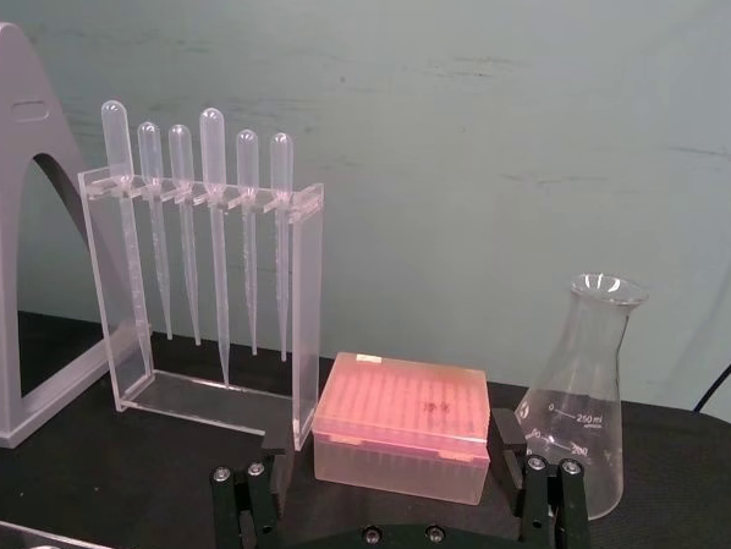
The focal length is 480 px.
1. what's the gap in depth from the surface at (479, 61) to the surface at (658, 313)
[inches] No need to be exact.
The surface at (658, 313) is farther by 4 inches.
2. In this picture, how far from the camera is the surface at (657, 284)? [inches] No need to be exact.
27 inches.
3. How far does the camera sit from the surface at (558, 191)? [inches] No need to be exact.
25 inches or so.
